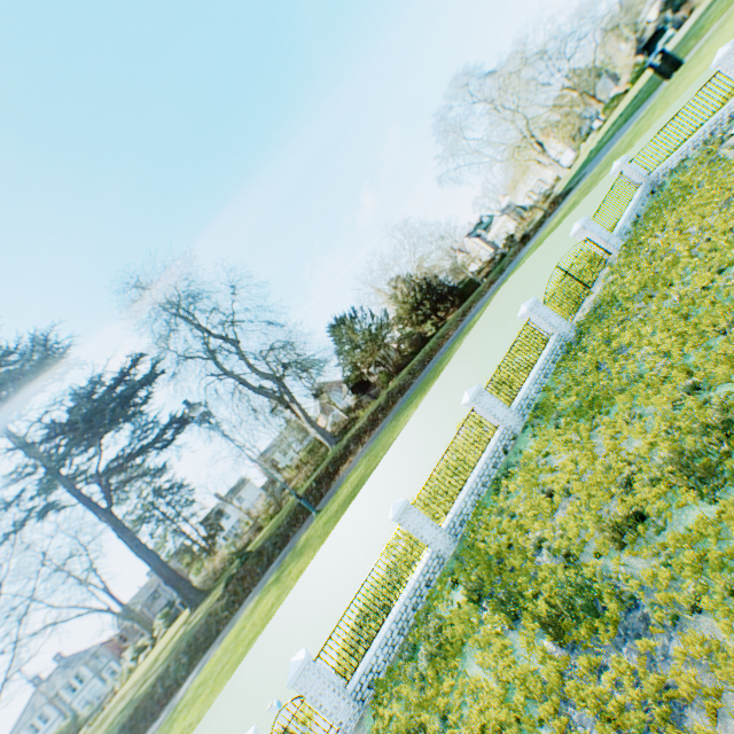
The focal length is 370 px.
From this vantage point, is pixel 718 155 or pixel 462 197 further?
pixel 462 197

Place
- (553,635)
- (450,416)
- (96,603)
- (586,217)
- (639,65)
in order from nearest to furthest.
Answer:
1. (553,635)
2. (586,217)
3. (450,416)
4. (639,65)
5. (96,603)

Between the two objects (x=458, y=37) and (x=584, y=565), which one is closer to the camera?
(x=584, y=565)

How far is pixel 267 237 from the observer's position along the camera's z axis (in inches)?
2411

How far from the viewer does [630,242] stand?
1731 centimetres

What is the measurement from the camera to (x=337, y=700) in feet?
36.0

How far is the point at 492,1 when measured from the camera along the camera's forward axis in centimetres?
4566

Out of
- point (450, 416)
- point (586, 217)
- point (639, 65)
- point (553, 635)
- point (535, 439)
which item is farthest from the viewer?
point (639, 65)

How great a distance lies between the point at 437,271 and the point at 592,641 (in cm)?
6193

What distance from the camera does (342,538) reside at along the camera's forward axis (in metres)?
35.3

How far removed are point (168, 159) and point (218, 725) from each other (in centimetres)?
6526

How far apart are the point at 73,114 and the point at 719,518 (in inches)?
2715

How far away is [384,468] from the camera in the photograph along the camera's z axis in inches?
1625

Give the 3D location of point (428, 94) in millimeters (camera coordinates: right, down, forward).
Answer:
(8809, -39104, 52688)

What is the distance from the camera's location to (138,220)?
54.9 metres

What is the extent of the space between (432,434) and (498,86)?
1999 inches

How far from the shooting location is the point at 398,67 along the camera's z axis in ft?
169

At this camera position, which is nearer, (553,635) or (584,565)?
(553,635)

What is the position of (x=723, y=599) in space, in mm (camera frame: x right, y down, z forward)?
(4711, 3073, 4855)

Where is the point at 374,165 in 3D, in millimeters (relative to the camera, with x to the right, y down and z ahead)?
(1184, -31964, 58281)

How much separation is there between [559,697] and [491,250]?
2479 inches

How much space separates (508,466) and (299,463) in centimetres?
5860

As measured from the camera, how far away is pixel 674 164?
1892 centimetres
